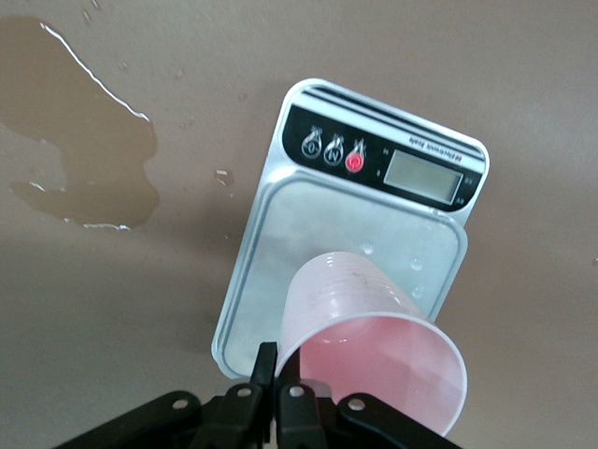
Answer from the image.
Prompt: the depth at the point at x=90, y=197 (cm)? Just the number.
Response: 22.4

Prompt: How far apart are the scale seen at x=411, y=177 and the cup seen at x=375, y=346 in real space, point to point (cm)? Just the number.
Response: 11.0

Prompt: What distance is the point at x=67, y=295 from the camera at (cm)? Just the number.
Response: 24.1

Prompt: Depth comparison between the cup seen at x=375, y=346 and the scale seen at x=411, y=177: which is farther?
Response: scale

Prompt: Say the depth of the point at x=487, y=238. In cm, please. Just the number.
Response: 28.5

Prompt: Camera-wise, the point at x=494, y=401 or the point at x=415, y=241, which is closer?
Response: point at x=415, y=241

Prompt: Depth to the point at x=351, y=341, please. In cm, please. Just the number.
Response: 20.8

